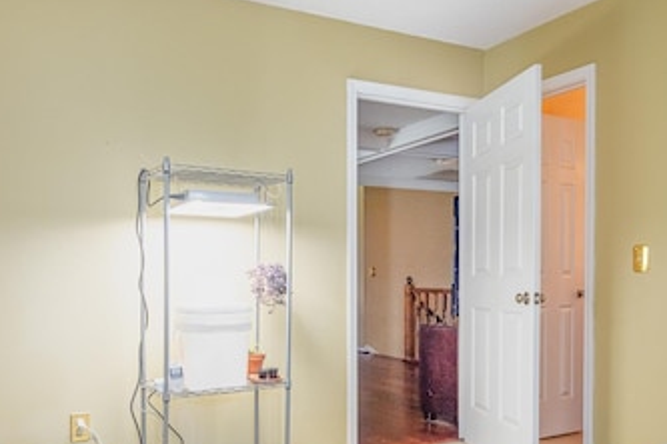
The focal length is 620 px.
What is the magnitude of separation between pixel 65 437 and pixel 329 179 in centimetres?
184

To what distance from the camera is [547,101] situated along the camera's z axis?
4.40 m

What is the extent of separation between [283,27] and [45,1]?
3.78 ft

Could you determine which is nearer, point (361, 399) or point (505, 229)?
point (505, 229)

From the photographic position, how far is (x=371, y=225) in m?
8.31

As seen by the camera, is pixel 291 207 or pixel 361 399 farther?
pixel 361 399

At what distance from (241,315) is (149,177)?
0.81 meters

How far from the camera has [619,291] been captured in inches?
123

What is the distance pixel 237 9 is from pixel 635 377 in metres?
2.67

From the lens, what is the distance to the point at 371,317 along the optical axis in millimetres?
8353

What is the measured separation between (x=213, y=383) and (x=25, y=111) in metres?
1.43

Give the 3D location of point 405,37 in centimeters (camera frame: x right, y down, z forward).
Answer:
(40, -104, 371)

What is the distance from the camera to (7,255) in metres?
2.57

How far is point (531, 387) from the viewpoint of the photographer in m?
2.97

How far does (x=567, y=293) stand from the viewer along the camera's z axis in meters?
3.99

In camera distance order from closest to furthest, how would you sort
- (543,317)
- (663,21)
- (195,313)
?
(195,313), (663,21), (543,317)

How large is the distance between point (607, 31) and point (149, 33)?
7.38 ft

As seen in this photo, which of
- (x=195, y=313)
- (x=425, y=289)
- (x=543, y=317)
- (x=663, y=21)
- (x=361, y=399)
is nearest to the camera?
(x=195, y=313)

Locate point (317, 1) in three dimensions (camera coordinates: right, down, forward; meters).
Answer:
(-0.09, -1.10, 3.27)

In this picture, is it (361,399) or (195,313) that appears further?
(361,399)

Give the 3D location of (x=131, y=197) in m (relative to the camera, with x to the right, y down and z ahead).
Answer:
(-0.94, -0.11, 2.84)

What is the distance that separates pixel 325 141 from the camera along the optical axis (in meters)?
3.39

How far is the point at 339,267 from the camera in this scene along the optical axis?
336 centimetres
